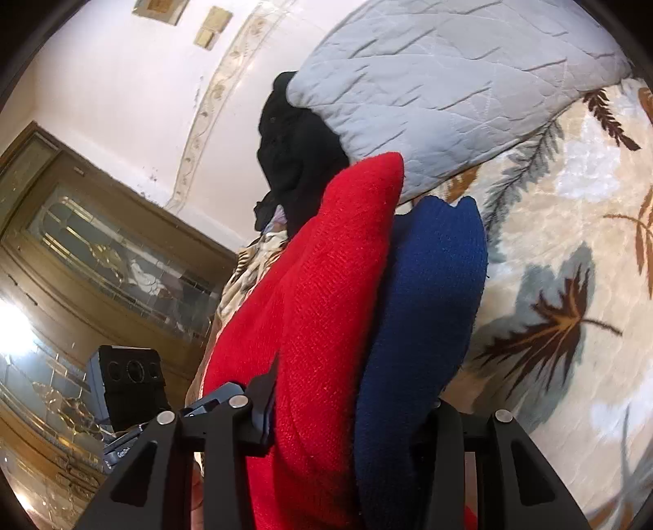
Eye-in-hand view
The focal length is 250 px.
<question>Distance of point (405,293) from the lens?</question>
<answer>approx. 0.075 metres</answer>
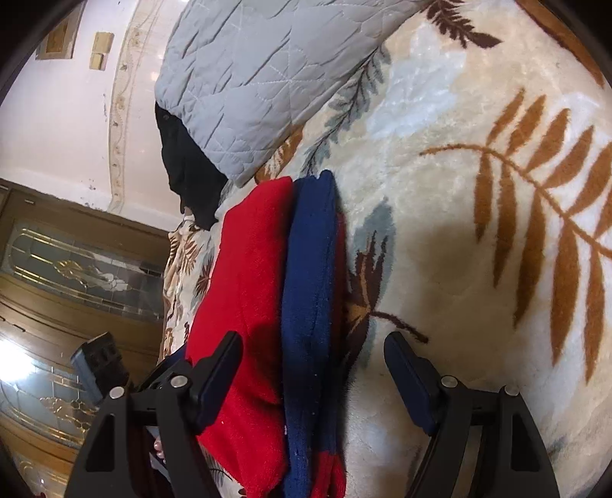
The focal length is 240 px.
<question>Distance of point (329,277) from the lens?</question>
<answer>approx. 0.133 metres</answer>
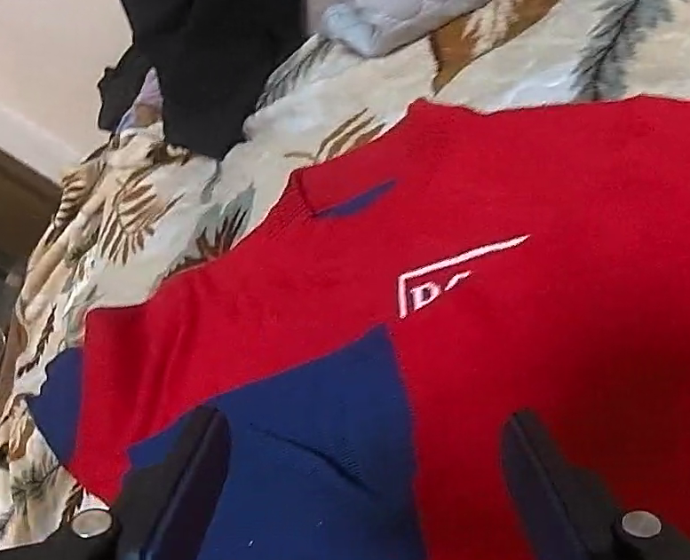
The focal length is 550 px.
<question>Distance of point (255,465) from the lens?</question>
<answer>approx. 0.239 metres</answer>
